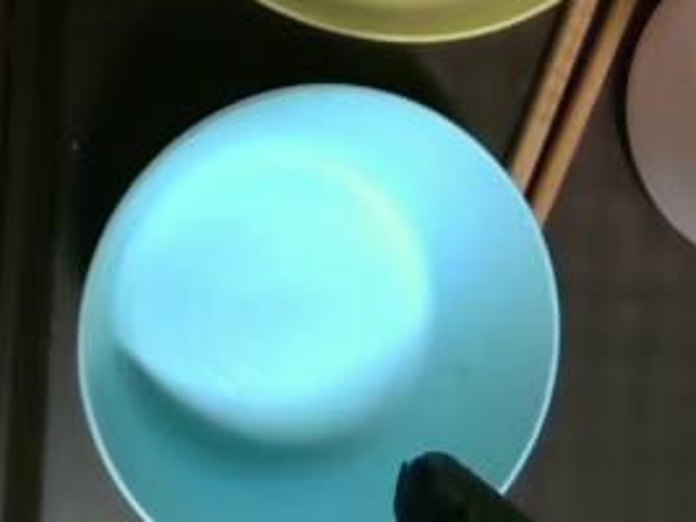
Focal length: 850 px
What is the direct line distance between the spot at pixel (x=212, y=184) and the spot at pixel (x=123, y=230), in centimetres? 3.8 cm
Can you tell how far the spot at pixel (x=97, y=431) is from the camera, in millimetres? 184 mm
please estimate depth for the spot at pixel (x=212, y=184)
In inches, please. 9.2 in
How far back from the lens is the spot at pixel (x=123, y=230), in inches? 7.9 in
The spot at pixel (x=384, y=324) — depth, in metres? 0.257 m
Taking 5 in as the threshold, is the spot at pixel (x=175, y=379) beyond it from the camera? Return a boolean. True
